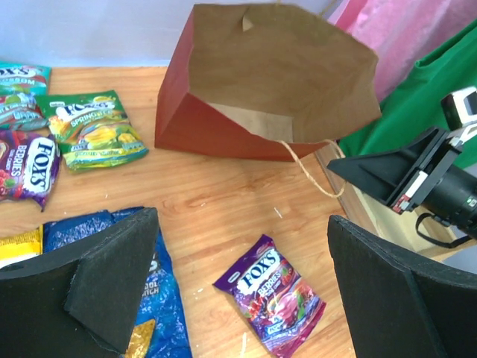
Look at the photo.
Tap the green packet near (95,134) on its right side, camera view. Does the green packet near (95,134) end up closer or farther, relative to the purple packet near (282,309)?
Farther.
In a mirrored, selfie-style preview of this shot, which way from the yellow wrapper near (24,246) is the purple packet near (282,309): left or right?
Left.
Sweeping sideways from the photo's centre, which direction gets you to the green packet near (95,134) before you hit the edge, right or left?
Left.
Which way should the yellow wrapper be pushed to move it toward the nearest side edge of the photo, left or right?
Left.
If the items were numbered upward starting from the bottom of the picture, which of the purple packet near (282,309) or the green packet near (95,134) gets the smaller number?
The purple packet.
